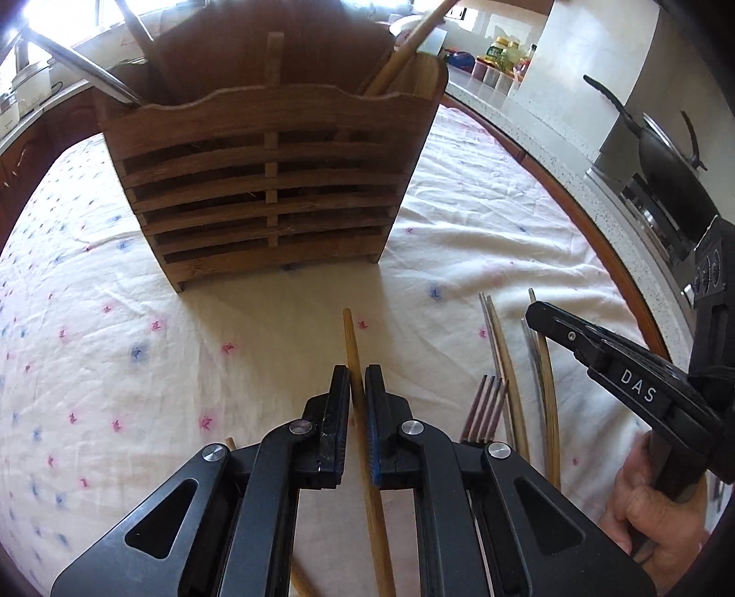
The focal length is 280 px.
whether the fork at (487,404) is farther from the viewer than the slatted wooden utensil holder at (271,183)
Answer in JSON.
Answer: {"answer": true}
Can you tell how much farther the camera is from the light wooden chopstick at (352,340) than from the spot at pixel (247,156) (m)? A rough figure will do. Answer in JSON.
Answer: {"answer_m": 0.05}
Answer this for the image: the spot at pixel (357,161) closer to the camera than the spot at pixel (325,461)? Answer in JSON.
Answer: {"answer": false}
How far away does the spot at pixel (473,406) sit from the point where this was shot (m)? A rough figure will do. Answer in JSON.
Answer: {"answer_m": 0.15}
